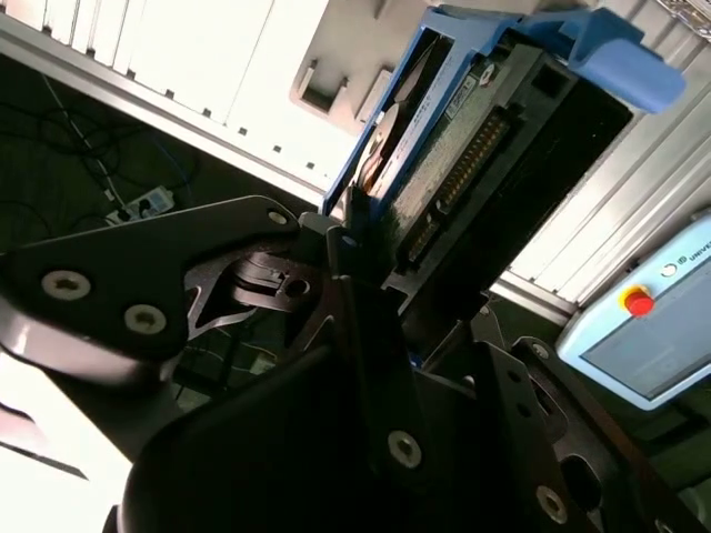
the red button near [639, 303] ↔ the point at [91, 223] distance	152.3 centimetres.
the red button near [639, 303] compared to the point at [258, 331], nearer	The red button near [639, 303].
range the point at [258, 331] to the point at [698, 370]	136.2 centimetres.
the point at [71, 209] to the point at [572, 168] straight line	163.2 centimetres.
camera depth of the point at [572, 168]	9.7 centimetres.
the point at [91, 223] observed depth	143.4 centimetres.
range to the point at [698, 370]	60.6 centimetres.
